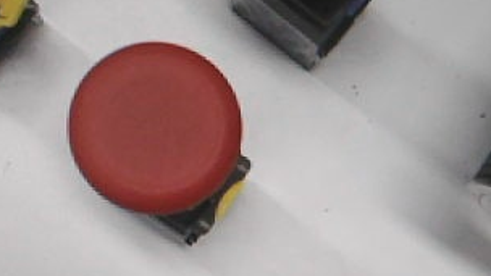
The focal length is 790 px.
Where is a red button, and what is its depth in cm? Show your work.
Position in the image: (154, 112)
Endpoints: (70, 128), (241, 128)
Size in pixels = 241 - 70 = 171 px
Actual size: about 3.7 cm
Distance = focal length * actual size / size in pixels = 790 * 3.7 / 171 = 17.1 cm
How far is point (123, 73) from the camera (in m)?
0.175
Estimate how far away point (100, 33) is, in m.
0.249
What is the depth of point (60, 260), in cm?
23.9
